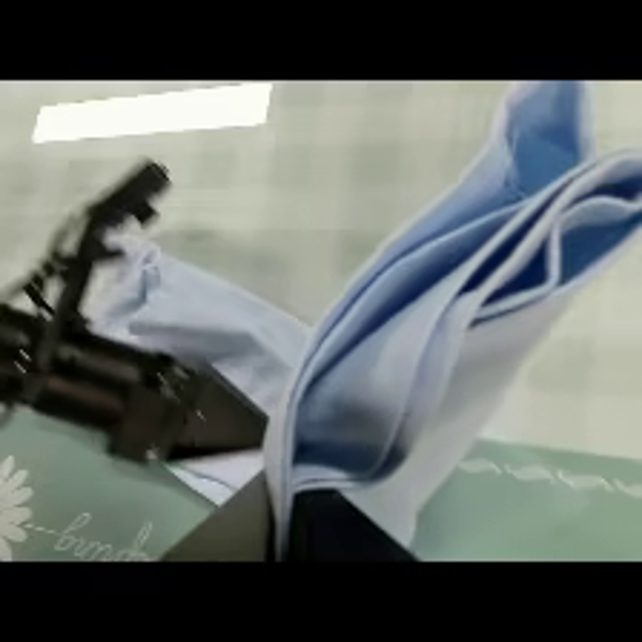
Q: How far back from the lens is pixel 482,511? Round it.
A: ~46 cm
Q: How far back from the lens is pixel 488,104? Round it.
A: ~53 cm
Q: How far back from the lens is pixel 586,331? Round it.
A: ~47 cm
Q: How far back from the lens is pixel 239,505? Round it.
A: ~16 cm
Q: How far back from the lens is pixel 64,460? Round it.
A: ~60 cm
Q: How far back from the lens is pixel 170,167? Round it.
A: ~65 cm
